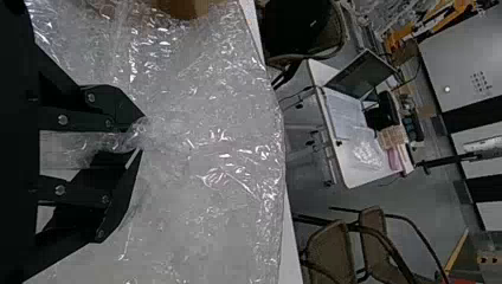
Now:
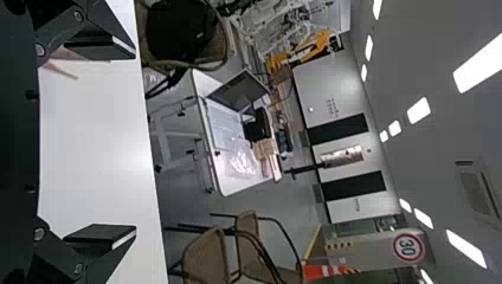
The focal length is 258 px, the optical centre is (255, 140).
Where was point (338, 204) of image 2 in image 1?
[492, 206]
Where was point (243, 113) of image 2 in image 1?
[364, 99]
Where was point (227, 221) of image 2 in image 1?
[351, 216]
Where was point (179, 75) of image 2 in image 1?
[294, 67]
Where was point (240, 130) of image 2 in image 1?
[362, 118]
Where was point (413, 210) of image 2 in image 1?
out of view
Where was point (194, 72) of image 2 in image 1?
[310, 62]
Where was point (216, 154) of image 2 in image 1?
[337, 144]
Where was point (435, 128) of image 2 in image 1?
out of view
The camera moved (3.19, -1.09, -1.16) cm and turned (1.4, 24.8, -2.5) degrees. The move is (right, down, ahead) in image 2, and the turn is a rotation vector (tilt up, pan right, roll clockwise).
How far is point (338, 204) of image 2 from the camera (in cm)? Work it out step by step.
Match in image 1: (492, 206)
Lens distortion: small
Without the rotation = (492, 206) rotated by (-1.4, -24.8, 2.5) degrees = (336, 203)
Disparity in x = 336 - 338 = -2 px, too small to triangulate
Depth by eye ≈ 972.5 cm
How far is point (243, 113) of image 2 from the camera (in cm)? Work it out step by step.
Match in image 1: (364, 99)
Lens distortion: small
Without the rotation = (364, 99) rotated by (-1.4, -24.8, 2.5) degrees = (248, 111)
Disparity in x = 248 - 243 = 5 px, too small to triangulate
Depth by eye ≈ 154.5 cm
